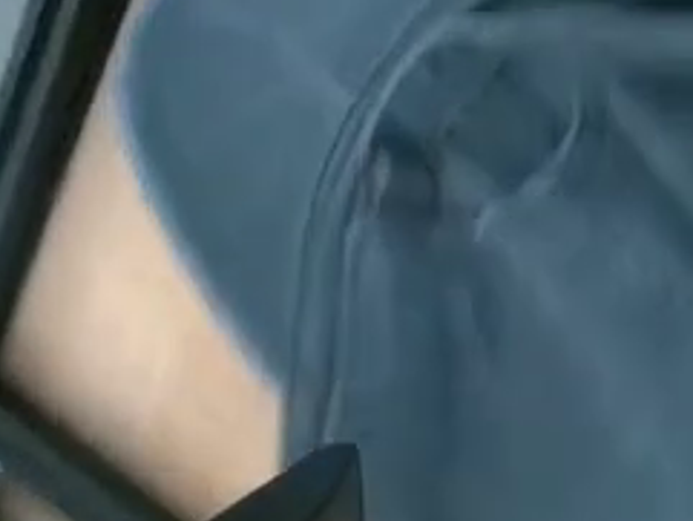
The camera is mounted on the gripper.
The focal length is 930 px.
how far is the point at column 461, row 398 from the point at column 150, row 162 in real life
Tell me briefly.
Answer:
approx 109 mm
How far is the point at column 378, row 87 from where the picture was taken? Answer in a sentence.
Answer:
Its depth is about 251 mm.
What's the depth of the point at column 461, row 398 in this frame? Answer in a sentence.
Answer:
Its depth is about 240 mm.
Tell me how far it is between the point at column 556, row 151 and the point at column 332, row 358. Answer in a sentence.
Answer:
That's roughly 78 mm.
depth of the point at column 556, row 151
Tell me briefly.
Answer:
Around 224 mm.
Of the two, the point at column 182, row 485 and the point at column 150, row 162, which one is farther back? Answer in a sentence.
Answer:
The point at column 182, row 485 is farther.
